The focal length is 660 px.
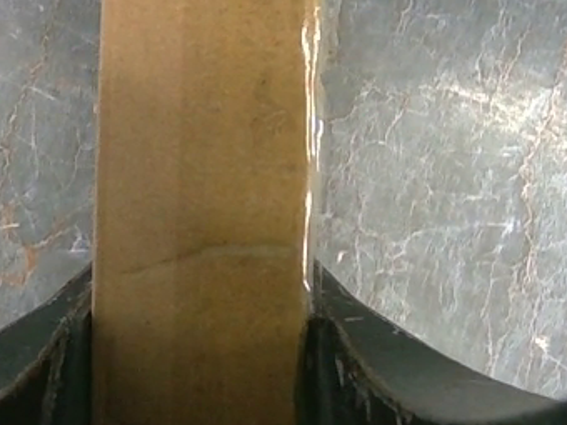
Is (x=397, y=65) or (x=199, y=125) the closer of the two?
(x=199, y=125)

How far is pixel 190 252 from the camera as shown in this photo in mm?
97

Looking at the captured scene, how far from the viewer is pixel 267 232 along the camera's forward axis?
97 mm

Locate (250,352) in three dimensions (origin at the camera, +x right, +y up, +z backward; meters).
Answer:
(-0.005, -0.021, -0.099)

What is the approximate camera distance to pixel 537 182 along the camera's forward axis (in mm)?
228

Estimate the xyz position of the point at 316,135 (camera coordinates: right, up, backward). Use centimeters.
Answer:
(0.5, 1.2, -9.9)

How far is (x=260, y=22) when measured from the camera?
0.094 meters

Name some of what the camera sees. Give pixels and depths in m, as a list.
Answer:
- long brown cardboard box (202, 114): 0.096 m

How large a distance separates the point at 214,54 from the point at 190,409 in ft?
0.175

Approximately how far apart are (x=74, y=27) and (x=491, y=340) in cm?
18.2

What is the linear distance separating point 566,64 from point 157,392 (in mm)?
184

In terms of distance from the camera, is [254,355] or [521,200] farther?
[521,200]

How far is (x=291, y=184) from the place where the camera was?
97 millimetres

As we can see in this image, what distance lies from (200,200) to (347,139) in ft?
0.449

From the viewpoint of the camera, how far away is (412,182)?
22.8 cm

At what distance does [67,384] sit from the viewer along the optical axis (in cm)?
8.7

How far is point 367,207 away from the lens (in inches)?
9.03
